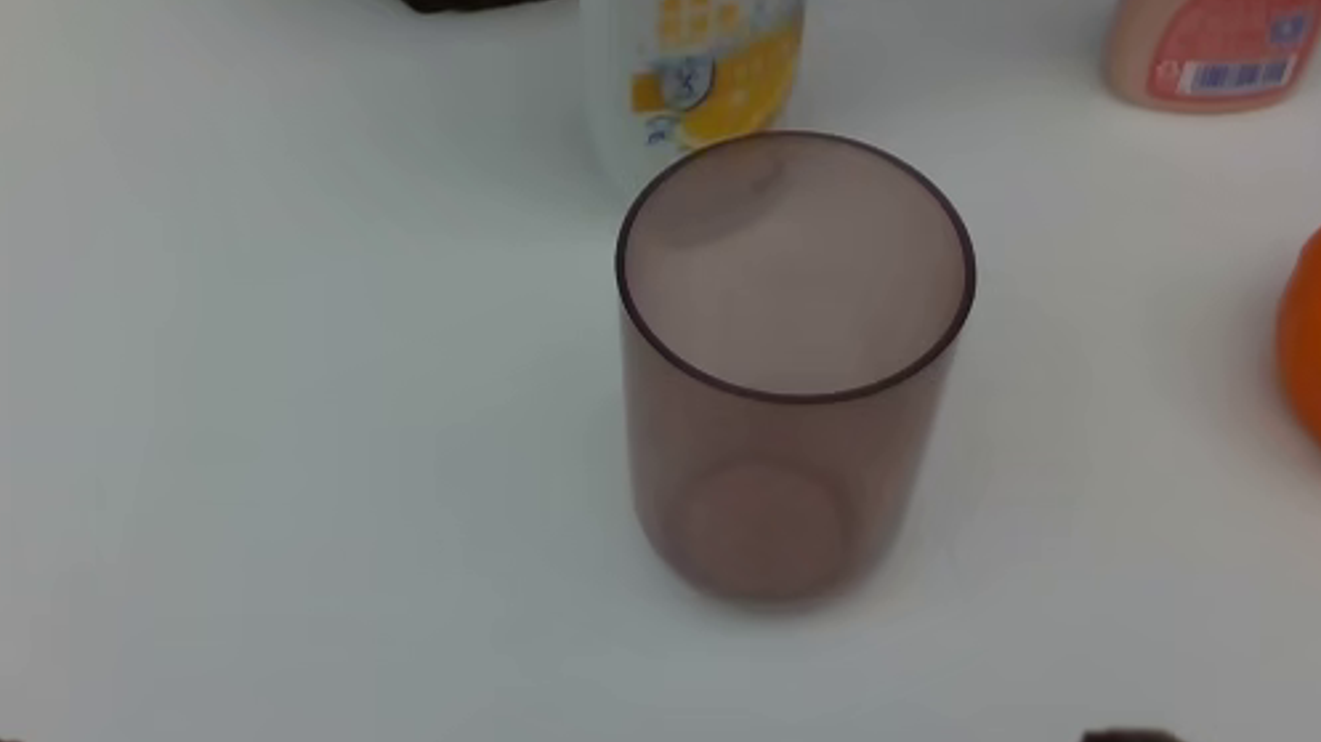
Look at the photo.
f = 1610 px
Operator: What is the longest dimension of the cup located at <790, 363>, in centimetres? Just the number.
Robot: 11.0
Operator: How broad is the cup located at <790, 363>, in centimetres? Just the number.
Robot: 6.7
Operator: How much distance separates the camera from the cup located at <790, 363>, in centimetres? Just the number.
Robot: 36.8
